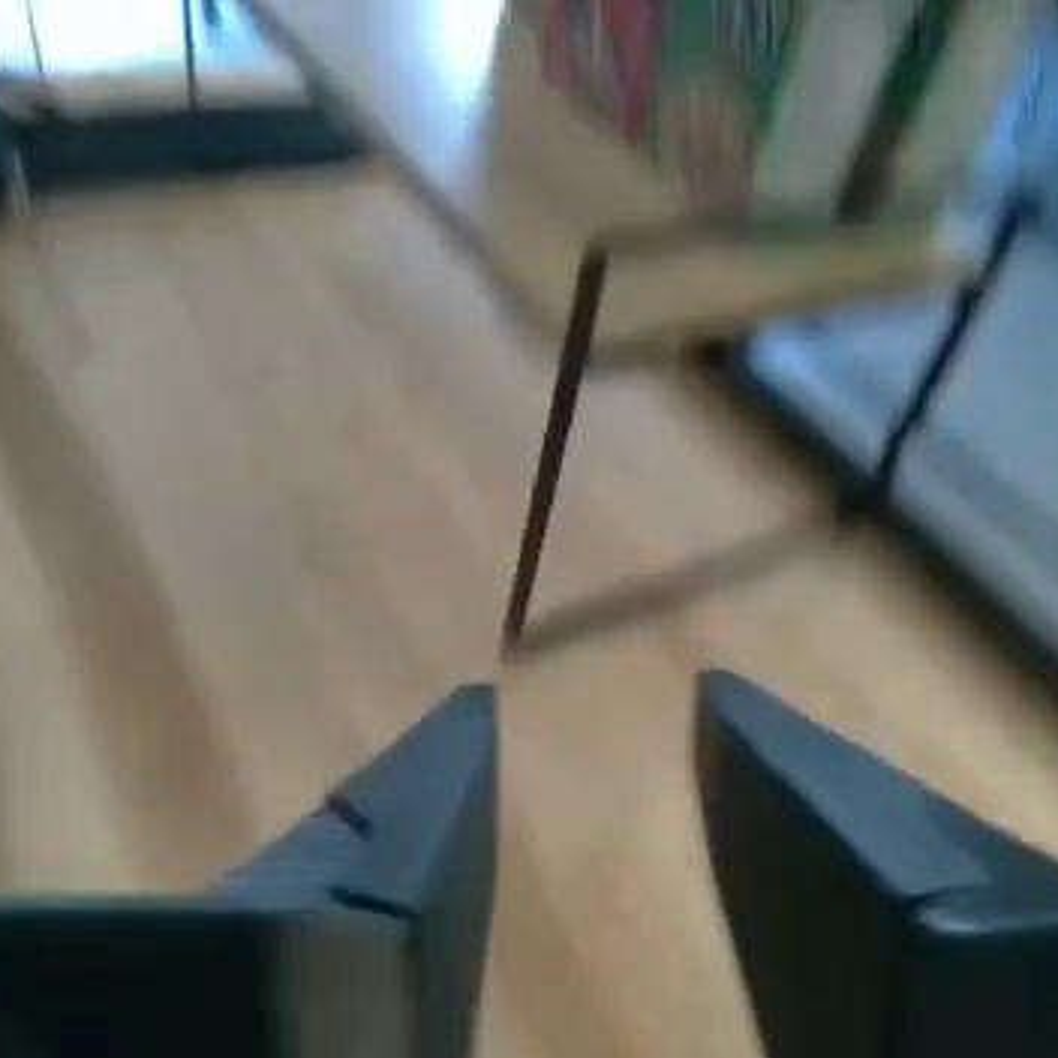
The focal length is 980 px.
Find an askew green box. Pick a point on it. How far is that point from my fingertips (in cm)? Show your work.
Where the fingertips would meet: at (607, 706), depth ~ 10.9 cm
Askew green box: at (810, 103), depth ~ 31.5 cm
Ahead = object depth - fingertip depth = 31.5 - 10.9 = 20.6 cm
Right of the fingertips ~ 8.6 cm
Down from the fingertips ~ -16.0 cm
Straight-line distance = sqrt(ahead**2 + right**2 + down**2) = sqrt(20.6**2 + 8.6**2 + (-16.0)**2) = 27.5 cm
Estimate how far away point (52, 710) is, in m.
0.348
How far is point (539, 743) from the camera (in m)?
0.371
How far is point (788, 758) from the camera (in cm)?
8.0
